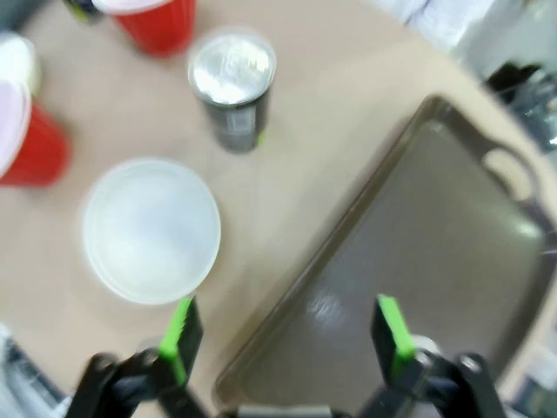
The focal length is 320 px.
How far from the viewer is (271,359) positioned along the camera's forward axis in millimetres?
273

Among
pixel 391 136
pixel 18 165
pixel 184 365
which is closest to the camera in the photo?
pixel 184 365

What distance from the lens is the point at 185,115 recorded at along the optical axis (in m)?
0.284

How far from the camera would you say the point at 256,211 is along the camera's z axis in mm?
284

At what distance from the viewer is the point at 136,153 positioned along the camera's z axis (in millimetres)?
277

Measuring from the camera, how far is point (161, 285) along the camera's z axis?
0.887 feet

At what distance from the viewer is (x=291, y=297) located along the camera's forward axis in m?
0.276

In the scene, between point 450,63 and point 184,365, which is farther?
point 450,63

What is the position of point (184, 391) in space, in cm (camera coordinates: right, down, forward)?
(-2.8, 5.1, 7.9)

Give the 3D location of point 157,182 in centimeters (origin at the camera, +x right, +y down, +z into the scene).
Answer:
(-11.6, -3.1, 27.6)

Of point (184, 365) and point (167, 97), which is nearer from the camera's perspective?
point (184, 365)

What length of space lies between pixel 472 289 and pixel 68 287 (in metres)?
0.425

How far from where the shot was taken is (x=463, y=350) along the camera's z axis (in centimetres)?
29.3

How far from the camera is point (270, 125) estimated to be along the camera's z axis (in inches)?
11.48

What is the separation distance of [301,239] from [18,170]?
25.3 centimetres

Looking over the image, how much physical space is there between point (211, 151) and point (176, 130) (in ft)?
0.139

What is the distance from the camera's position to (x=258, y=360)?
27.2 centimetres

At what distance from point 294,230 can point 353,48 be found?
210 millimetres

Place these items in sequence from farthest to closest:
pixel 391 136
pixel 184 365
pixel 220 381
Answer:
pixel 391 136
pixel 220 381
pixel 184 365

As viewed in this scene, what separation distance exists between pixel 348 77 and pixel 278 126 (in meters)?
0.095

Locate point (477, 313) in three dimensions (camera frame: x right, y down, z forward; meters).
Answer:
(0.219, 0.109, 0.298)

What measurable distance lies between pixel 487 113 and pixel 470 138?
64 millimetres

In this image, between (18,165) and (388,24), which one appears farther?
(388,24)
